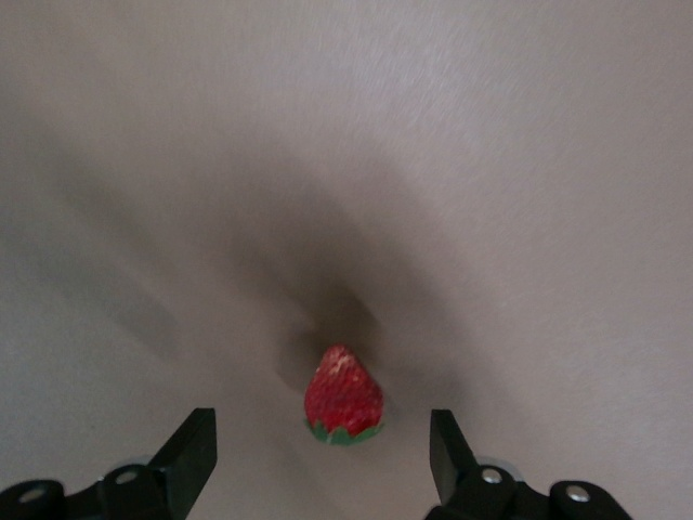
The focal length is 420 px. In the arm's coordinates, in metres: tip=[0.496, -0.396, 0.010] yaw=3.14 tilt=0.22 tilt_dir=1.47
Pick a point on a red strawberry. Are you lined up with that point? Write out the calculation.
Red strawberry: at (342, 401)
Where the gripper would land: (323, 423)
Gap right in the picture ≈ 0.008 m
Gap up in the picture ≈ 0.016 m
Picture right, in the arm's axes = (cos(yaw), sin(yaw)) = (cos(3.14), sin(3.14)) = (-1.000, 0.002)
Picture up, in the arm's axes = (-sin(yaw), cos(yaw)) = (-0.002, -1.000)
Move = gap right * picture right + gap up * picture up = 0.008 * (-1.000, 0.002) + 0.016 * (-0.002, -1.000) = (-0.008, -0.016) m
Target = tip + move = (0.496, -0.396) + (-0.008, -0.016) = (0.488, -0.412) m
Distance to move = sqrt((-0.008)^2 + (-0.016)^2) = 0.018 m
Lined up (within 0.02 m)? 0.018 < 0.02, so yes
